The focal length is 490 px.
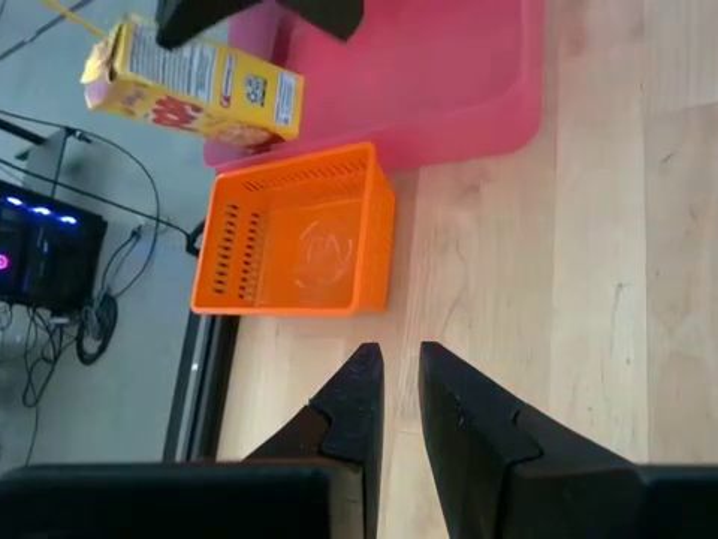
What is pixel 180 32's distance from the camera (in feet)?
0.899

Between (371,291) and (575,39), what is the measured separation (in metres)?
0.207

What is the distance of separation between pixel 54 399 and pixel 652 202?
2523mm

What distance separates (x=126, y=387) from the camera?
1.874 meters

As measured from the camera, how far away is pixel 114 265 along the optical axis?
7.044 feet

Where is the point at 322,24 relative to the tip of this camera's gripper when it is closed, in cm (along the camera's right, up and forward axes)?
(-2.5, 13.3, 11.3)

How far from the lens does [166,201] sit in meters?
2.040

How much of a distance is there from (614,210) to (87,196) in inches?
104.15

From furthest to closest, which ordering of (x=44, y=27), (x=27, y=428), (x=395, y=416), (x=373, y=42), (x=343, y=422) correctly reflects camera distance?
1. (x=44, y=27)
2. (x=27, y=428)
3. (x=373, y=42)
4. (x=395, y=416)
5. (x=343, y=422)

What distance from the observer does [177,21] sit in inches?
10.55

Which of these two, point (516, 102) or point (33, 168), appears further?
point (33, 168)

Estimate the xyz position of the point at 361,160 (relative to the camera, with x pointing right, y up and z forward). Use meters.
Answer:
(0.001, 0.072, 0.323)

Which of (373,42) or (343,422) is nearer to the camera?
(343,422)

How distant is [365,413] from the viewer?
0.071 meters

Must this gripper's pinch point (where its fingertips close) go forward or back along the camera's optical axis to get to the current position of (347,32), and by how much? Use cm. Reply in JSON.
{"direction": "forward", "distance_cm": 12.4}

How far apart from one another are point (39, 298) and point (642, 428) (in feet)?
7.781

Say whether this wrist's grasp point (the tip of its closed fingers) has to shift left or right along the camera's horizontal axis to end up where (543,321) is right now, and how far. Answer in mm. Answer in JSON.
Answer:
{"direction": "right", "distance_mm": 97}

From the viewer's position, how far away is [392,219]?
0.343 m

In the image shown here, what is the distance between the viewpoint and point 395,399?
12.42 inches

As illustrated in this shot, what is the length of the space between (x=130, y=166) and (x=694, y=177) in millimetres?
2433

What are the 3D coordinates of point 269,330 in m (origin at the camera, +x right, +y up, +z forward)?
(-0.072, -0.049, 0.391)

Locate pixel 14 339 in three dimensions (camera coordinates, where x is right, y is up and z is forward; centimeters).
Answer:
(-183.5, -37.1, 251.8)

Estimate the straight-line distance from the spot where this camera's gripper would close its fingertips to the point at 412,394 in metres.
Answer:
0.211

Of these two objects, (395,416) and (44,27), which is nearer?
(395,416)

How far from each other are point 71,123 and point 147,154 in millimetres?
886

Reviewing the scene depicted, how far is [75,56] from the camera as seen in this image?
9.697 ft

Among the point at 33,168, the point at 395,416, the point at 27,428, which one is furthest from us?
the point at 33,168
